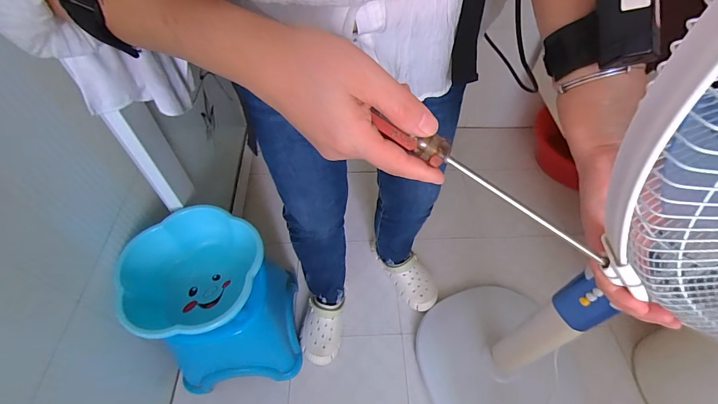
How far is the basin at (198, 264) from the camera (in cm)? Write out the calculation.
Endpoints: (117, 261), (263, 260)
Real span ≈ 29.1 cm
Apparent span = sqrt((263 - 117)^2 + (261 - 260)^2) = 146 px
Focal length ≈ 350 px
Distance = focal length * real span / apparent span = 350 * 29.1 / 146 = 69.8 cm
